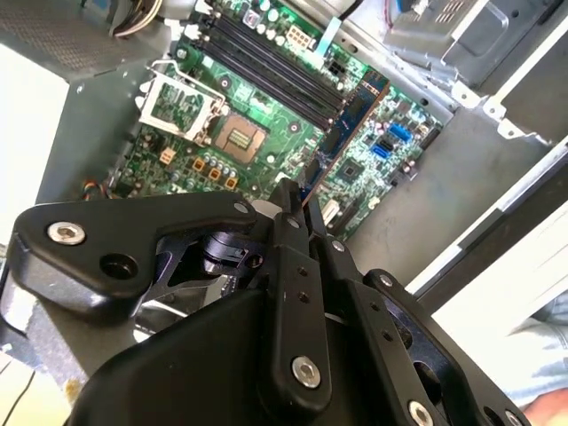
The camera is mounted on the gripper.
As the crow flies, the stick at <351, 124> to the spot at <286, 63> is 7.4in.
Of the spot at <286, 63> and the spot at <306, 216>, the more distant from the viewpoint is the spot at <286, 63>.
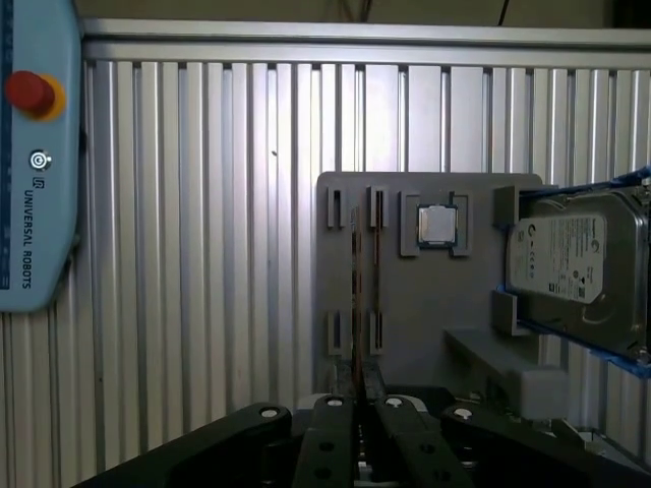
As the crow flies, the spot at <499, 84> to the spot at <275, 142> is 8.4in.
